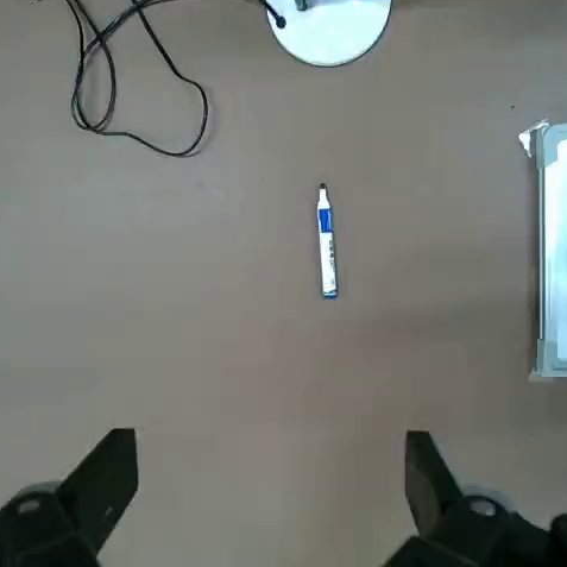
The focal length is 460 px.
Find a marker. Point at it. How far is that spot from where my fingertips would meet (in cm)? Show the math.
Where the fingertips would meet: at (273, 438), depth ≈ 15.6 cm
Marker: at (326, 243), depth ≈ 54.8 cm
Forward = object depth − fingertip depth = 54.8 − 15.6 = 39.2 cm
Right of the fingertips ≈ 4.2 cm
Down from the fingertips ≈ -10.4 cm
Distance = √(forward² + right² + down²) = √(39.2² + 4.2² + (-10.4)²) = 40.8 cm
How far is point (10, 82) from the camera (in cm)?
54.9
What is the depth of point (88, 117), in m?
0.550
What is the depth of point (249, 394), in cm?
59.1
